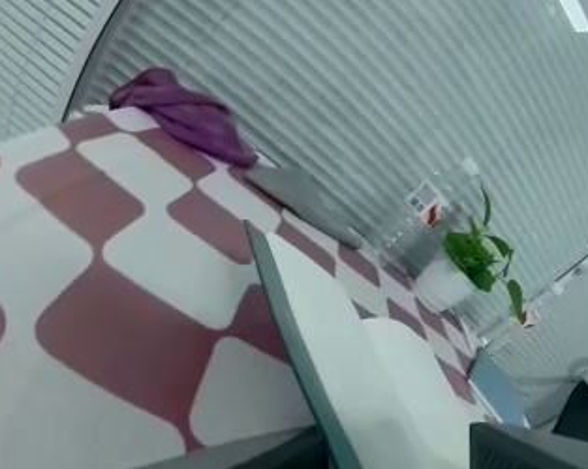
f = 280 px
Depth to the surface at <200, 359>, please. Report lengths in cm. 16.1 cm
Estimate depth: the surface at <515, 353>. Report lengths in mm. 667 mm
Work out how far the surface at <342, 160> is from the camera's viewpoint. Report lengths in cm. 49.8 cm
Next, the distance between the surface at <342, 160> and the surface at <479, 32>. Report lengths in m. 0.322 m
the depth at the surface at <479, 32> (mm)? 366 mm
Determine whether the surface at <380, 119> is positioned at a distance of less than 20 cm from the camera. No
